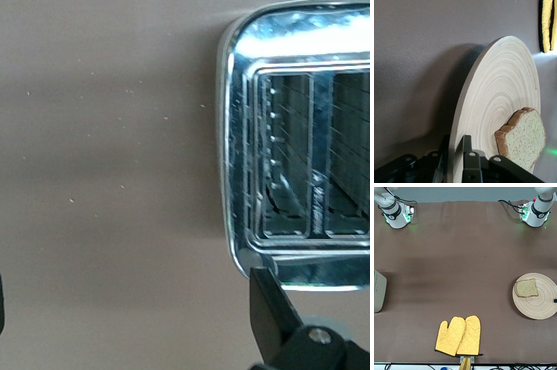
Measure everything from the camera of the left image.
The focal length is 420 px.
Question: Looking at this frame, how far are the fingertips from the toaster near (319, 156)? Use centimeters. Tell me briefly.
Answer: approx 23.4 cm

